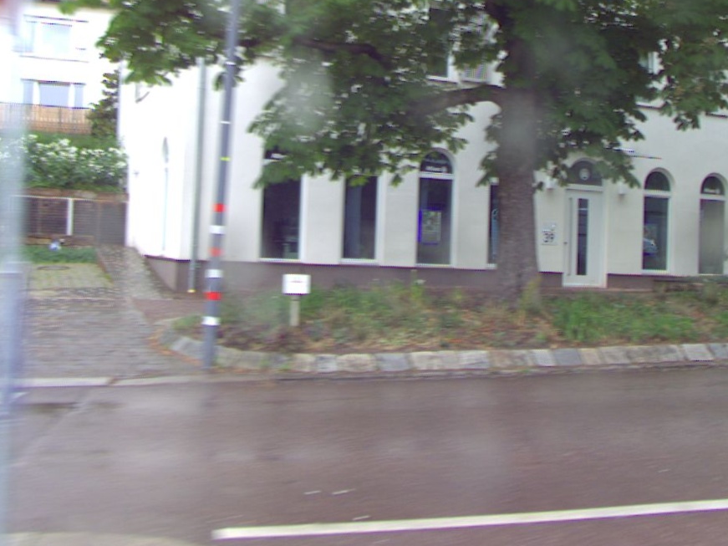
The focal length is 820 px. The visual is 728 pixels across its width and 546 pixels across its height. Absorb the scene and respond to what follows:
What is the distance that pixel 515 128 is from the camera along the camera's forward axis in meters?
11.3

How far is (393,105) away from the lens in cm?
1207

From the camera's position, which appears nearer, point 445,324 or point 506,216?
point 445,324

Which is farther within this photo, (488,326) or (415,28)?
(415,28)

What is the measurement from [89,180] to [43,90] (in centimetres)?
1928

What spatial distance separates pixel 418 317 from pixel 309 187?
23.9 ft

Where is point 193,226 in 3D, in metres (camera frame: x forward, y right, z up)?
(15.50, -3.26, 0.86)

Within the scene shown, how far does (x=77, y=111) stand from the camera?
32889 mm

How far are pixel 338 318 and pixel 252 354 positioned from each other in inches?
58.9

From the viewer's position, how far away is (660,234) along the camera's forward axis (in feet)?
66.4

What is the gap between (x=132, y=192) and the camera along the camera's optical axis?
824 inches

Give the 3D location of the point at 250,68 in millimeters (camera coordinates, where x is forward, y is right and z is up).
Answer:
(15839, -2238, 3855)

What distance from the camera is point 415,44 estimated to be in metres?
10.8

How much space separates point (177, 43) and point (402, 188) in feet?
27.7

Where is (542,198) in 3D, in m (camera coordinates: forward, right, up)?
(18.70, 3.98, 1.62)

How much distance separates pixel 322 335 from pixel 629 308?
4002 millimetres

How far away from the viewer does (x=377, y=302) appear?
9.89m

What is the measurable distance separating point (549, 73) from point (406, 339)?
4.74m

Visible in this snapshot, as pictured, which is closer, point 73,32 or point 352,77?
point 352,77

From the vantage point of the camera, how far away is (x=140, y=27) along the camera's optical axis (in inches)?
394

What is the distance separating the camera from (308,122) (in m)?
10.7

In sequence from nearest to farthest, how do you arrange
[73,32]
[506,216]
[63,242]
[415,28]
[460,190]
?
[415,28], [506,216], [460,190], [63,242], [73,32]

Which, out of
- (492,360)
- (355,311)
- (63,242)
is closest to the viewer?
(492,360)
